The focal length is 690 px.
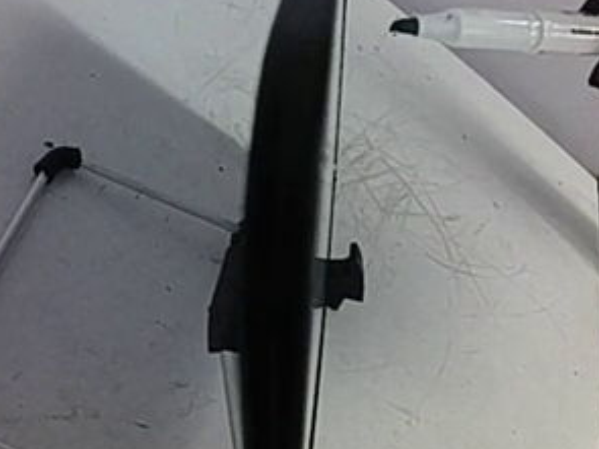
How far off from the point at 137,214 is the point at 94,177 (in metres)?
0.028

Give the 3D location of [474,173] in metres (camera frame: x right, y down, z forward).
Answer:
(0.147, -0.041, 0.568)

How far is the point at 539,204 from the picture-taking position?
0.607m

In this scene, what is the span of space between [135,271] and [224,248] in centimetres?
5.6

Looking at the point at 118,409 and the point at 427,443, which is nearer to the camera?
the point at 118,409

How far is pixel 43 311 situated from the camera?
26.8 cm

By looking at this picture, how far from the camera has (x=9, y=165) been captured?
0.302 metres

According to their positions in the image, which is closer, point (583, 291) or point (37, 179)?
point (37, 179)

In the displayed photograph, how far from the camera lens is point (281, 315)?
60 mm

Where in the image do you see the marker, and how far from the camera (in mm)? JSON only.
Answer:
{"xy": [522, 31], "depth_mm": 139}

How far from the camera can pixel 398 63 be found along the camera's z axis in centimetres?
62.1

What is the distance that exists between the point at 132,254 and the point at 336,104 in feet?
0.793

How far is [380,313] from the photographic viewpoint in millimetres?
387

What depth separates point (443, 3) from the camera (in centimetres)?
72.0

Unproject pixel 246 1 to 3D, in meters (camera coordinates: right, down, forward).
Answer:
(-0.042, -0.180, 0.537)

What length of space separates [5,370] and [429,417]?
0.710 ft

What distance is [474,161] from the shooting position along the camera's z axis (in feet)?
1.910

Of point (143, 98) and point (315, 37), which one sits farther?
point (143, 98)
